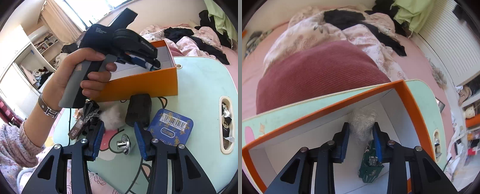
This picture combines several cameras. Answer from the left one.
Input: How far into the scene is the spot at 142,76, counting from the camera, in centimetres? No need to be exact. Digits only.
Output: 14
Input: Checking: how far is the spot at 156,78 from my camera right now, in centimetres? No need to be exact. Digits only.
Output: 13
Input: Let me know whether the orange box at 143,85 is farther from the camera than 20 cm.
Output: No.
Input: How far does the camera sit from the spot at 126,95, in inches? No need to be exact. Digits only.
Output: 8
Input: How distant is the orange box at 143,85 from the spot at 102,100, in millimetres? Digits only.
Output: 121
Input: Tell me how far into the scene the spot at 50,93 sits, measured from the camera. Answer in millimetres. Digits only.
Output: 118
